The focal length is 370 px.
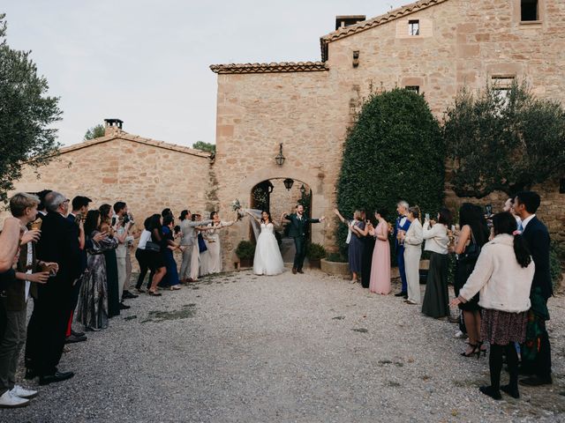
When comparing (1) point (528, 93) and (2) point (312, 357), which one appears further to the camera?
(1) point (528, 93)

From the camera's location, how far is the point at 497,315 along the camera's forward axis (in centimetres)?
356

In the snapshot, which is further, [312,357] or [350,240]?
[350,240]

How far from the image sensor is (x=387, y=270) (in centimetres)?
826

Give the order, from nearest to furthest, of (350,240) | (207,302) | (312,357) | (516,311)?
(516,311), (312,357), (207,302), (350,240)

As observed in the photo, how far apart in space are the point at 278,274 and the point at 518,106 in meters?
8.34

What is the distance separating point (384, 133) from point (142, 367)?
871 cm

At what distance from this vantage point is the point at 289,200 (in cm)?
2700

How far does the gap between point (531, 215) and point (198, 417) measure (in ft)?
12.9

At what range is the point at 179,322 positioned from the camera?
6004 millimetres

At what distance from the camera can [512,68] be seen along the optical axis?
1177cm

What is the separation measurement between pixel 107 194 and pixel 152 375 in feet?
32.1

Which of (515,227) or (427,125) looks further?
(427,125)

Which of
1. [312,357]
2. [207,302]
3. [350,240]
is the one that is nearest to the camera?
[312,357]

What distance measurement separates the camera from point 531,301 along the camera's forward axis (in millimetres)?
3881

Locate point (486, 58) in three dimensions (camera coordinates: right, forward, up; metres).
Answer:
(6.49, 11.88, 4.86)

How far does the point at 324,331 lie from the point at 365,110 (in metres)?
7.54

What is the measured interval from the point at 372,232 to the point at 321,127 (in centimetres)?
498

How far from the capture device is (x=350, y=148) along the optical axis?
439 inches

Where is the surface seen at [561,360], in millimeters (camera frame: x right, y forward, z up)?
(3444, 4613, -1845)

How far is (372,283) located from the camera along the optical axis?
27.5 ft

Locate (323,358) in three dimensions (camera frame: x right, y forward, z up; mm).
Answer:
(500, 4555, -1789)

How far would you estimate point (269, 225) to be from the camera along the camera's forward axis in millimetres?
10344
